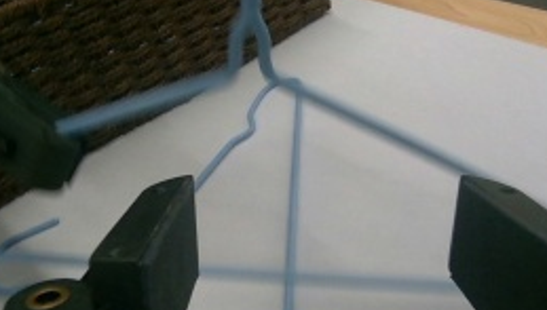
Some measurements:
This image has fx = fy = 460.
The distance between the lens and the spot at (376, 228) is 270 mm.
From the lens, the spot at (453, 112) is about 335 mm away.
The spot at (453, 112) and the spot at (541, 199) sit about 93 mm from each other.
Relative to the camera, the spot at (100, 233) sits at a depth of 301 mm.
The picture puts the spot at (100, 207) at a depth of 318 mm.
The direct distance between the spot at (100, 207) and the spot at (376, 228) works out to 188 mm.
The spot at (541, 199) has a depth from the camera of 267 mm.
